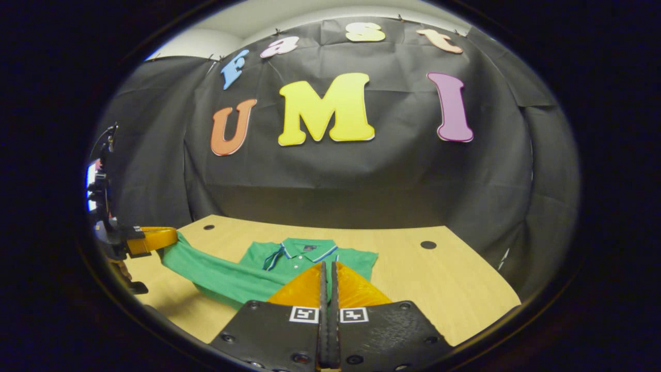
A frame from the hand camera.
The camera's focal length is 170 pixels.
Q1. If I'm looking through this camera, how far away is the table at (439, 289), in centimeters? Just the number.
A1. 24.4

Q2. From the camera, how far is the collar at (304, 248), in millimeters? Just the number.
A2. 464

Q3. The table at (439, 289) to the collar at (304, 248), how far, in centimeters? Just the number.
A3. 39.6

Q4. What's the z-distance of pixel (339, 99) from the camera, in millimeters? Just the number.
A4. 506

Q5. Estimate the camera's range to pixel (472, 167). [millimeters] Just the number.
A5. 422

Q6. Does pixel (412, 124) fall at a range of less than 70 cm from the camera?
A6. yes

